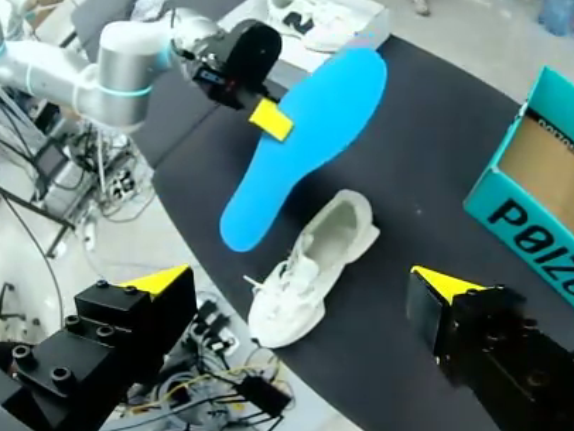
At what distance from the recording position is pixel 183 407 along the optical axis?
3.201 feet

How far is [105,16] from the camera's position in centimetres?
125.3

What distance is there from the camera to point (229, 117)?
0.674 metres

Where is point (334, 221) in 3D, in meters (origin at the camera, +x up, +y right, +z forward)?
(-0.010, 0.075, 0.475)

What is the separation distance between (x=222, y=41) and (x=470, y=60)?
5.861 feet

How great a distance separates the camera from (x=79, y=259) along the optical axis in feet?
5.498

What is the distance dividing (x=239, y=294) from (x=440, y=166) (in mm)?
443

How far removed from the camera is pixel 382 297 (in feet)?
1.545

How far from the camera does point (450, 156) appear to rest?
19.85 inches

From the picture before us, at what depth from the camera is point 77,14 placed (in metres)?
1.548

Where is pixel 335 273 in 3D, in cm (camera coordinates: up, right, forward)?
(-8.7, 7.0, 43.4)

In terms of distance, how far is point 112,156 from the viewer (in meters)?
1.754

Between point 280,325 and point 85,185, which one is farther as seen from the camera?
point 85,185

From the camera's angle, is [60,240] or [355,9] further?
[60,240]

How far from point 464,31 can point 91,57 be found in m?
2.266

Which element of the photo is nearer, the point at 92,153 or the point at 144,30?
the point at 144,30

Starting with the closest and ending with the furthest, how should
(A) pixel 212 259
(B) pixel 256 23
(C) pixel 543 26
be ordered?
(B) pixel 256 23
(A) pixel 212 259
(C) pixel 543 26

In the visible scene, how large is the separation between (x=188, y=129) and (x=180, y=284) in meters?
0.677

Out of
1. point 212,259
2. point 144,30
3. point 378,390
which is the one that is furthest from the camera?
point 212,259

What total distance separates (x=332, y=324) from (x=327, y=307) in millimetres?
31

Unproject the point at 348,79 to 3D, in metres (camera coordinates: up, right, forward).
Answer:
(0.121, 0.055, 0.245)

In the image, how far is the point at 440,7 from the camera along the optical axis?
1.588 meters

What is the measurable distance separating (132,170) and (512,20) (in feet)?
9.633
